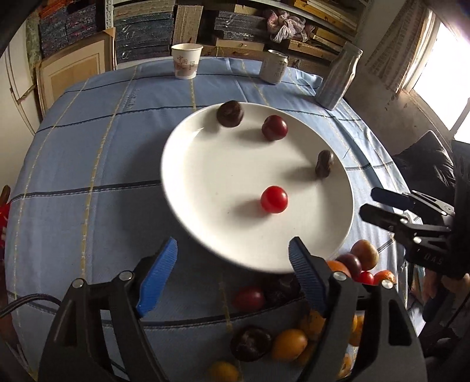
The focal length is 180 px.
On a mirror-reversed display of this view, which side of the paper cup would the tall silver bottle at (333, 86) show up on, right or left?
left
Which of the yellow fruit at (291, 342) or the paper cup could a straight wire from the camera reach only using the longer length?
the paper cup
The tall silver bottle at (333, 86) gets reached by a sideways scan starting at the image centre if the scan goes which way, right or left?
right
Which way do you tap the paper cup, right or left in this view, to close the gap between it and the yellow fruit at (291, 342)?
right
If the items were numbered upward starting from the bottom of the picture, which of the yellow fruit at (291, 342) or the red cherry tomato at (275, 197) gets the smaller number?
the yellow fruit
